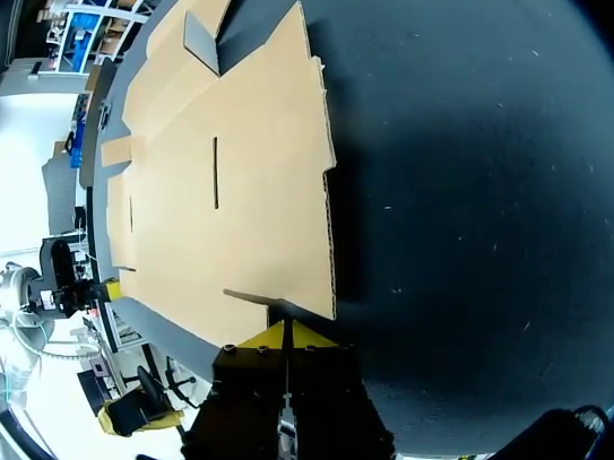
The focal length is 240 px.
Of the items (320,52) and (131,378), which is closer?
(320,52)

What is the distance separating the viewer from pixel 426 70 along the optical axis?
6.6 centimetres

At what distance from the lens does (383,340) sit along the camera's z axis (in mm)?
82

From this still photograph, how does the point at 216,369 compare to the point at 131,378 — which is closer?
the point at 216,369

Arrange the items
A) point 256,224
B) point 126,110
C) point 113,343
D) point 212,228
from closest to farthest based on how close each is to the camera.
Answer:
1. point 256,224
2. point 212,228
3. point 126,110
4. point 113,343

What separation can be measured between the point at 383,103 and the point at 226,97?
9.8 cm

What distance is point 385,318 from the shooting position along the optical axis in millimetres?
82

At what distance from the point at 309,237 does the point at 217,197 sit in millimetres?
69

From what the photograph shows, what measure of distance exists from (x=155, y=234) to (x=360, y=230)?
19.2cm

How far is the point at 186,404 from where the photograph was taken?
196.9 cm

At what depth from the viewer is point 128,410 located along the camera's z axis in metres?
1.264

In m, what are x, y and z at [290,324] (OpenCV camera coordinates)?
(-0.007, 0.042, 0.100)

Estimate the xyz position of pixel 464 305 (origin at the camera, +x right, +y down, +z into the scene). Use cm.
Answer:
(5.4, 2.5, 6.5)

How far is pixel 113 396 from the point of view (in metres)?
1.672

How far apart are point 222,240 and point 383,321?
9.6 centimetres

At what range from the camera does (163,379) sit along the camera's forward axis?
2.456m

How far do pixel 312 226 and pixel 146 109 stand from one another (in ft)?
0.873

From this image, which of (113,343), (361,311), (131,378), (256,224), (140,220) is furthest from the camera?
(131,378)

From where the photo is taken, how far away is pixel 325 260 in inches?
3.55

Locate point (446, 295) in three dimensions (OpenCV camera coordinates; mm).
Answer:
(48, 22, 69)

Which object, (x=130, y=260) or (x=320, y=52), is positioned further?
(x=130, y=260)

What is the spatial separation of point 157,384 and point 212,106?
2532mm

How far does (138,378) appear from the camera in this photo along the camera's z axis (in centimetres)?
163.9
